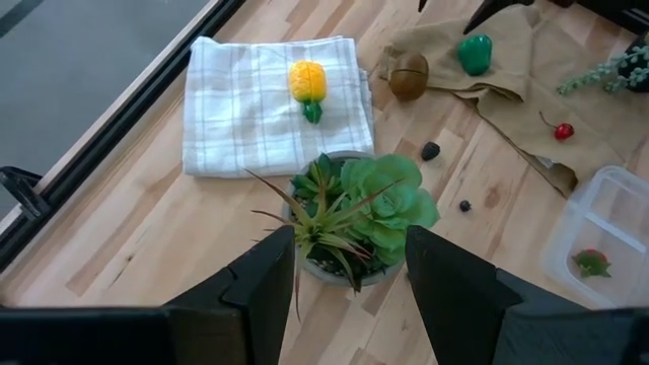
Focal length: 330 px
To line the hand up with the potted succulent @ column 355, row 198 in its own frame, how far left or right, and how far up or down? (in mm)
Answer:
Aligning the claw with the potted succulent @ column 355, row 198 in the tool frame takes 14 millimeters right and 52 millimeters down.
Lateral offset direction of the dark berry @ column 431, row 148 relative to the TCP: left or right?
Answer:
Pretty sure it's right.
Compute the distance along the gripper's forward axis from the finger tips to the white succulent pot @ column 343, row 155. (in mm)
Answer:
219 millimeters ahead.
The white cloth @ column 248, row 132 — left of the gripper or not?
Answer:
yes
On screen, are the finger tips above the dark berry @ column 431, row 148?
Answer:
No.
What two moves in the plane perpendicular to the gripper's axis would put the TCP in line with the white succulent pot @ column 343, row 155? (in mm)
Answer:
The gripper should go 5 millimeters right and 28 millimeters down.
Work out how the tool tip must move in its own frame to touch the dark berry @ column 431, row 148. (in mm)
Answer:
Measured from the fingertips in gripper coordinates, the dark berry @ column 431, row 148 lies 132 millimeters right, 51 millimeters down and 345 millimeters forward.
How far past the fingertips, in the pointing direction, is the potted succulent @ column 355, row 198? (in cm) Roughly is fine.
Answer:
Roughly 17 centimeters ahead of the tips.
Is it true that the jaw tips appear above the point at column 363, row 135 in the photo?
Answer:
No.
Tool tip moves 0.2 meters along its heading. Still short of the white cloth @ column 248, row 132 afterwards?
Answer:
yes
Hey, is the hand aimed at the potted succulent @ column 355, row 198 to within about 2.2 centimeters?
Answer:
no
